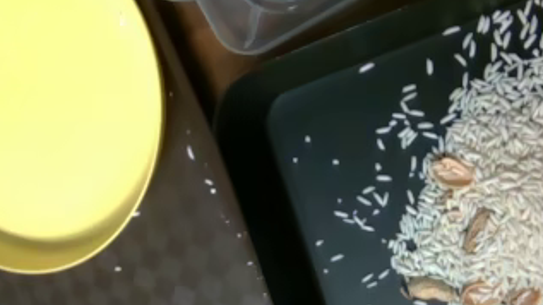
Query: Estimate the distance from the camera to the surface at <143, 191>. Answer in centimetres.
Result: 27.3 cm
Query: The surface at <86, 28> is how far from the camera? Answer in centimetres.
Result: 29.0 cm
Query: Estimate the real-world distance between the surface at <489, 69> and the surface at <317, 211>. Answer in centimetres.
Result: 9.6 cm
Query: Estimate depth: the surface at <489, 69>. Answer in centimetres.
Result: 23.6 cm
